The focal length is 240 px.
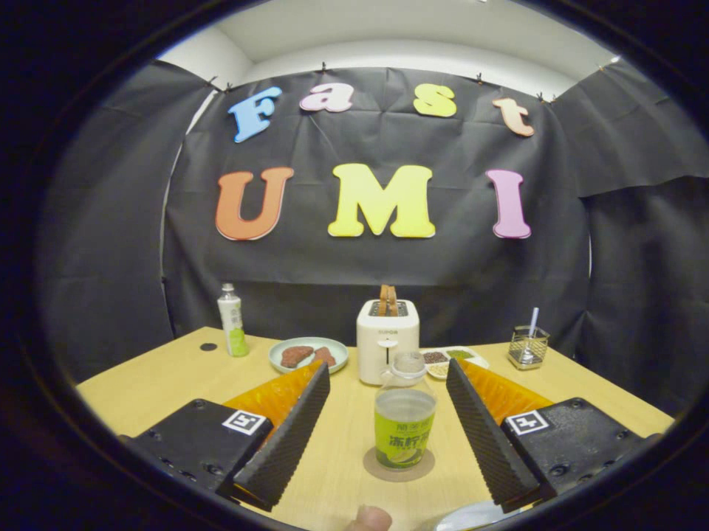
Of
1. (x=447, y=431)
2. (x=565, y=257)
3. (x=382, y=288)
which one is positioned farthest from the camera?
(x=565, y=257)

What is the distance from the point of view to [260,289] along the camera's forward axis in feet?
2.443

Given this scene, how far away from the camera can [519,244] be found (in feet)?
2.264

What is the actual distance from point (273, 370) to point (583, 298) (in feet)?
3.777

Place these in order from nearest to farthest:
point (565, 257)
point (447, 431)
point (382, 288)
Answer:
point (447, 431), point (382, 288), point (565, 257)

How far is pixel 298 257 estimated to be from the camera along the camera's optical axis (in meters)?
0.749

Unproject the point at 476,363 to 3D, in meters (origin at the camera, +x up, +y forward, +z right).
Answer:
(-0.266, 0.459, 0.277)

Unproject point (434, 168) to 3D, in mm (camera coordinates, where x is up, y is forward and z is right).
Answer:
(400, 746, 271)

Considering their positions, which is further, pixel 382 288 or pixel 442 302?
pixel 442 302

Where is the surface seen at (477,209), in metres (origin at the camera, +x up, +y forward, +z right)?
(0.222, 0.708, 0.408)

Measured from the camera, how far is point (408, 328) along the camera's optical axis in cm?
40.9

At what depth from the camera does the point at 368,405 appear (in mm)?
352

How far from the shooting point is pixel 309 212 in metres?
0.761

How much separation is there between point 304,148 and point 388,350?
0.814m

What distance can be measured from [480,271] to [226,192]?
3.170 ft

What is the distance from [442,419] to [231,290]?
1.795 ft

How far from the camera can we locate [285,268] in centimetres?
74.7

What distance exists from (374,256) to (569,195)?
89.9 centimetres

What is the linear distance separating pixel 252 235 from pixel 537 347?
0.912 m

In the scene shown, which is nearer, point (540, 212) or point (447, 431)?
point (447, 431)

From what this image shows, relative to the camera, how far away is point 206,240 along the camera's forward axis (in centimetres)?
74.8

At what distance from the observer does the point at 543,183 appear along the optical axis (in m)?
0.687

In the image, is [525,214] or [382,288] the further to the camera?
[525,214]
